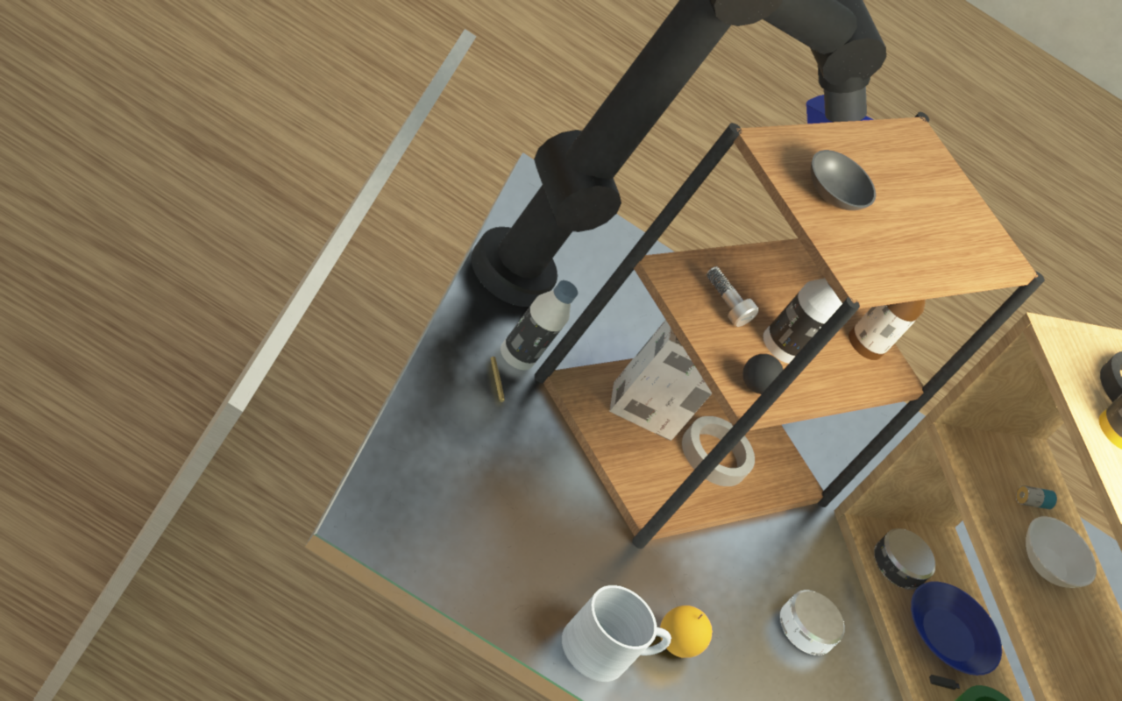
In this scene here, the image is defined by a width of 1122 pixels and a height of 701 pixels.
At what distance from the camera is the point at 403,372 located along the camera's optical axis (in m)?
3.060

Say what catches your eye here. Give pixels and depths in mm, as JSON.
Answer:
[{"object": "plug", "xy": [943, 682], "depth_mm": 3164}]

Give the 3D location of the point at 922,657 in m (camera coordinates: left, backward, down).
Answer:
(-0.492, -3.185, 0.418)

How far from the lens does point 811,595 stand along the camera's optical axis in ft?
10.254

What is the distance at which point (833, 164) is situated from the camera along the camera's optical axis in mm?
2897

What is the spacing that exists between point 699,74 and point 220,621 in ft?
6.703

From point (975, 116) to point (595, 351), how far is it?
2519 millimetres

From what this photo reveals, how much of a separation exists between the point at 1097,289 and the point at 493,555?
2.760 m

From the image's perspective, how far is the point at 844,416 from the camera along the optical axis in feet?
11.379

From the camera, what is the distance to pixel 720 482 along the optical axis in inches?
126.06

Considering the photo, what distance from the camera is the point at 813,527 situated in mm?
3271

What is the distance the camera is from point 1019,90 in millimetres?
5742

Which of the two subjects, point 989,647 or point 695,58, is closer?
point 695,58

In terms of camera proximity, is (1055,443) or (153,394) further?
(1055,443)

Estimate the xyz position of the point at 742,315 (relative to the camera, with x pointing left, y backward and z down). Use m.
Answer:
(-0.232, -3.007, -0.046)

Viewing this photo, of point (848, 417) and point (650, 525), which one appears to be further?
point (848, 417)

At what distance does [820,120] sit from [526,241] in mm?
476

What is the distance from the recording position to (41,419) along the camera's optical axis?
356.5 cm
